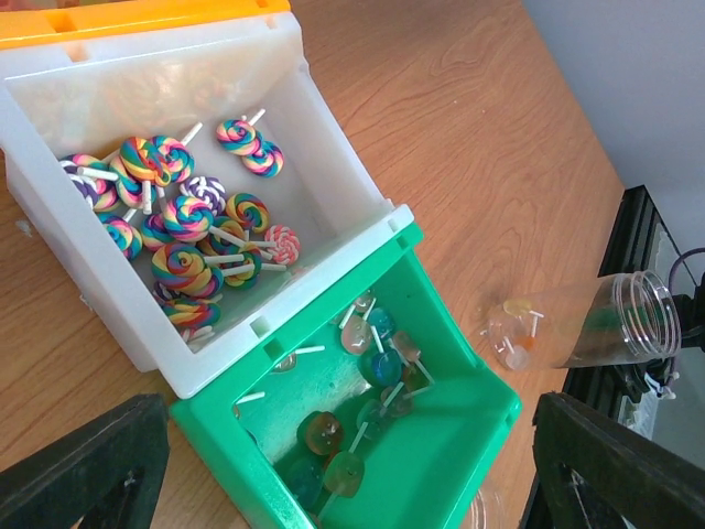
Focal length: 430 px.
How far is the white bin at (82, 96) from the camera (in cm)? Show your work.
True size ≈ 12.0 cm
Edge pixels: (105, 37), (298, 311)
Size in the image = √((298 - 105)² + (311 - 37)²) = 335 px
Distance = focal length × true size / size in the image = 430 × 12.0 / 335 = 15.4 cm
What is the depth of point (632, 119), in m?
0.676
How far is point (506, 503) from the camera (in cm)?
32.7
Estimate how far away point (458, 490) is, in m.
0.195
